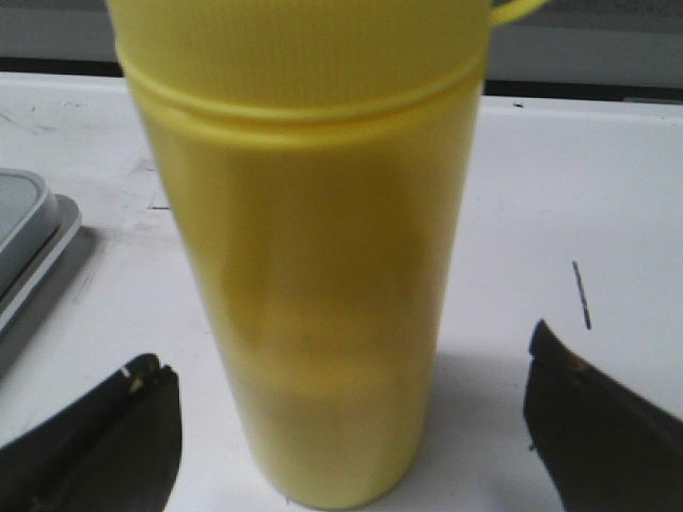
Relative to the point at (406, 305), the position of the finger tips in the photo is lower.
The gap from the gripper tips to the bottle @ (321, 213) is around 1.9 in.
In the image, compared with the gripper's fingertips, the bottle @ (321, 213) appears higher.
